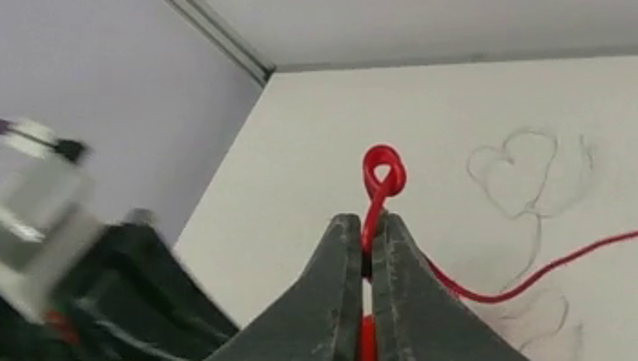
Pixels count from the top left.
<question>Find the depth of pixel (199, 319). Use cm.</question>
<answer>39.8cm.</answer>
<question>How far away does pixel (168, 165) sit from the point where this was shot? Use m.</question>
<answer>1.149m.</answer>
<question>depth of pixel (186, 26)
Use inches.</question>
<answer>45.3in.</answer>
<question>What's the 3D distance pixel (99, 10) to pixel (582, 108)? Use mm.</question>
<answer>649mm.</answer>
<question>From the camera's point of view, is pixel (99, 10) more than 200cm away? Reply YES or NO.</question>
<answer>NO.</answer>
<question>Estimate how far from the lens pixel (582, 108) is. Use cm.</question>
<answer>77.0cm.</answer>
